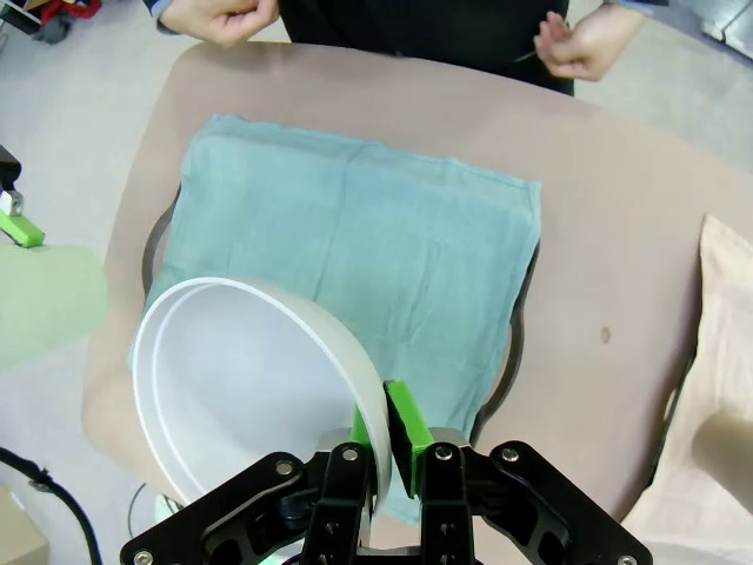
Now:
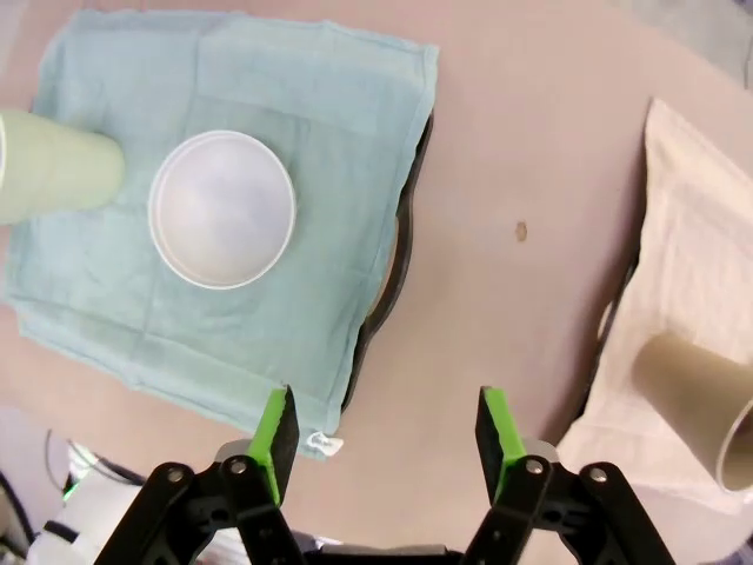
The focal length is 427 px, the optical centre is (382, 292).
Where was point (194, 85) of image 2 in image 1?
[340, 204]
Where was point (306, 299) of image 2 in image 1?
[431, 390]
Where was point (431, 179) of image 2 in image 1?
[535, 293]
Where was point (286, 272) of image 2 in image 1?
[416, 367]
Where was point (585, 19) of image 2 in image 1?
[651, 152]
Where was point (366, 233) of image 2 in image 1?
[483, 337]
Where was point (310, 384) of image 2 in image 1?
hidden
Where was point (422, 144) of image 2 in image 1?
[531, 265]
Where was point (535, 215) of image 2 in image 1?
[616, 321]
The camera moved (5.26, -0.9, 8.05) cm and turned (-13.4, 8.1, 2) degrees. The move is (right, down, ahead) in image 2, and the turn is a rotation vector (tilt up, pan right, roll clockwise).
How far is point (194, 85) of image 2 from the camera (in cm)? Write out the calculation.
Match in image 1: (340, 204)
Lens distortion: too large to triangulate
Estimated depth ≈ 31.0 cm
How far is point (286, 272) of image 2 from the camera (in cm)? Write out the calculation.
Match in image 1: (416, 367)
Lens distortion: small
Corrected for the turn = (416, 367) rotated by (13.4, -8.1, -2) degrees = (356, 266)
Disparity in x = 356 - 286 = 70 px
Pixels from centre = 356 - 382 = -26 px
Depth = (focal length × move right - pixels from centre × move ahead) / disparity = (427 × 5.26 - (-26) × 8.05) / 70 = (2246.02 - (-209.3)) / 70 = 2455.32 / 70 = 35.1 cm
